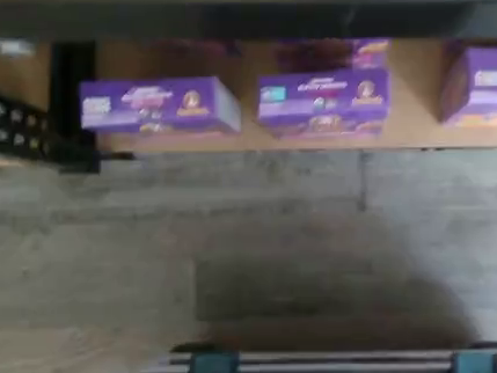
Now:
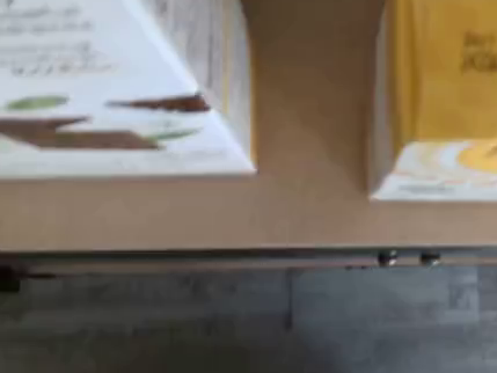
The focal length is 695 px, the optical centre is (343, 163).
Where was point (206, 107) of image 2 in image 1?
out of view
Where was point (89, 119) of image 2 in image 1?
out of view
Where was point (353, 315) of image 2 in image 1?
[426, 197]
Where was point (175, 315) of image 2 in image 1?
[251, 196]
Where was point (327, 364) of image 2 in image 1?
[400, 243]
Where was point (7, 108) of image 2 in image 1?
out of view
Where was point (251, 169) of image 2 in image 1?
out of view
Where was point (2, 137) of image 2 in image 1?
out of view
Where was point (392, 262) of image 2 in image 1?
out of view
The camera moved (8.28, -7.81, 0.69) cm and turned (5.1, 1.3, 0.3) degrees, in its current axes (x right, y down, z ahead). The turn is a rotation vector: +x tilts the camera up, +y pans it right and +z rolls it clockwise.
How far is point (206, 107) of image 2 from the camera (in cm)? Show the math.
Same point in image 1: out of view, so can't triangulate
Depth ≈ 17.0 cm
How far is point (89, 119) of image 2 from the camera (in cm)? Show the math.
Same point in image 1: out of view, so can't triangulate
Depth ≈ 17.1 cm
